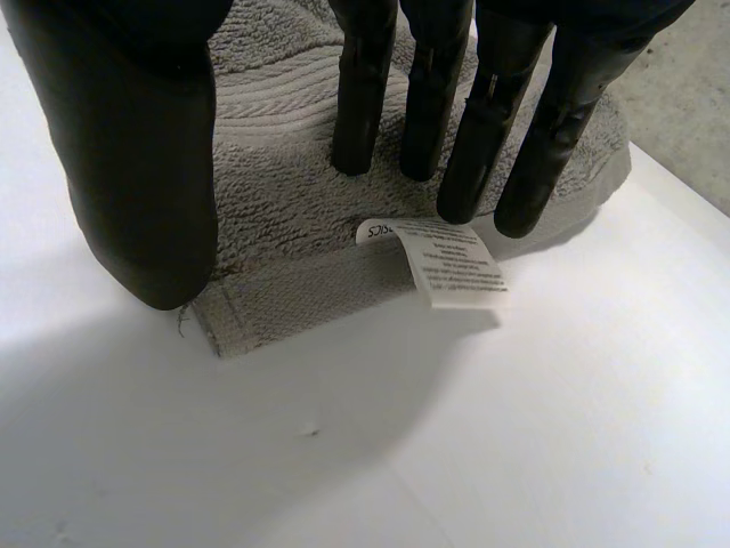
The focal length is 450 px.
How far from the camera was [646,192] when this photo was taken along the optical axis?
38.3 cm

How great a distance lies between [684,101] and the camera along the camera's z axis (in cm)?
47.3

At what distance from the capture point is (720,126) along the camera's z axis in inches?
18.20

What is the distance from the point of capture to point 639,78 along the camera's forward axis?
49.2cm

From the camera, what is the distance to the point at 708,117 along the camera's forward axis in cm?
46.5

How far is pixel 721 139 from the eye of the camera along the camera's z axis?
1.525ft
